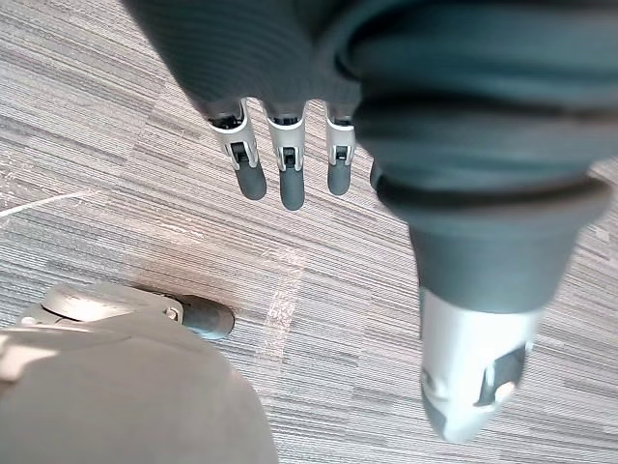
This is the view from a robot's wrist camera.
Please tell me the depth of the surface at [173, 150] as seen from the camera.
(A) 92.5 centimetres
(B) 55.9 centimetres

B

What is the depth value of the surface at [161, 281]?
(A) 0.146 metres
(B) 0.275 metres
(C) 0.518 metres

C

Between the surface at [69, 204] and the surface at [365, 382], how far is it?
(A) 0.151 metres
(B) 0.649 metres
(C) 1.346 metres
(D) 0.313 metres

B

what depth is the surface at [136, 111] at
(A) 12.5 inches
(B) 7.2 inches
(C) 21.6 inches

C

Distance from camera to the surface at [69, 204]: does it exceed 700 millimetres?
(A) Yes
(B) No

B

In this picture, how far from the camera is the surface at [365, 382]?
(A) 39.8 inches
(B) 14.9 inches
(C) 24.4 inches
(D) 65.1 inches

C

